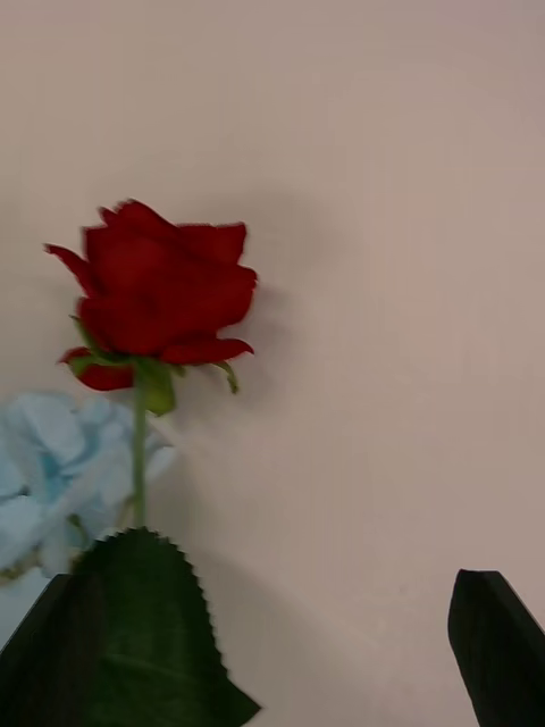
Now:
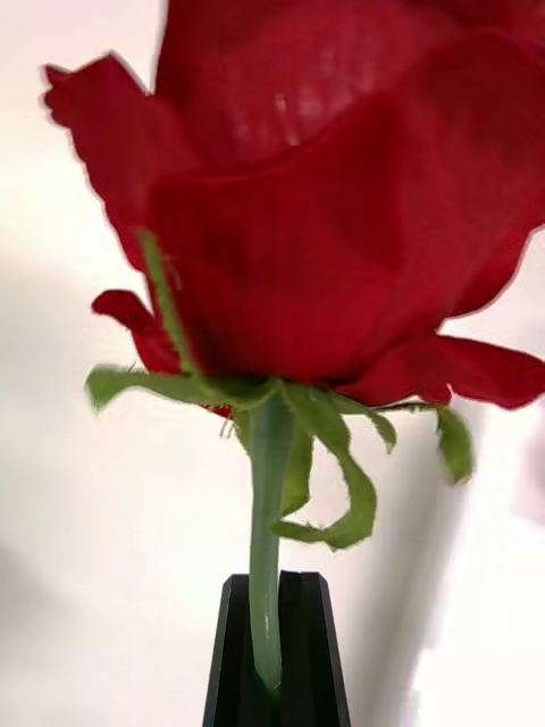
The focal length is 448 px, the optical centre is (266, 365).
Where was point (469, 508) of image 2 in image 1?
out of view
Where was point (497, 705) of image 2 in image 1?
out of view
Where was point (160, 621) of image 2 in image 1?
out of view
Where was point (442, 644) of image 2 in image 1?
out of view
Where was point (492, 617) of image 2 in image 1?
out of view
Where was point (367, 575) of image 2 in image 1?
out of view
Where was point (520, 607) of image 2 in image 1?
out of view
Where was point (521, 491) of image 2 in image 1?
out of view
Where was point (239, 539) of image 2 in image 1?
out of view
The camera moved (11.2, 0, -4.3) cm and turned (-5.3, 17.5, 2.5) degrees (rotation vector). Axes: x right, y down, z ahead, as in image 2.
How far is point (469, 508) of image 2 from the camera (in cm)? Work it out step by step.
Match in image 1: out of view, so can't triangulate
Depth ≈ 28.5 cm
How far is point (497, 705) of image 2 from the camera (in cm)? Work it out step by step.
Match in image 1: out of view, so can't triangulate
Depth ≈ 29.6 cm
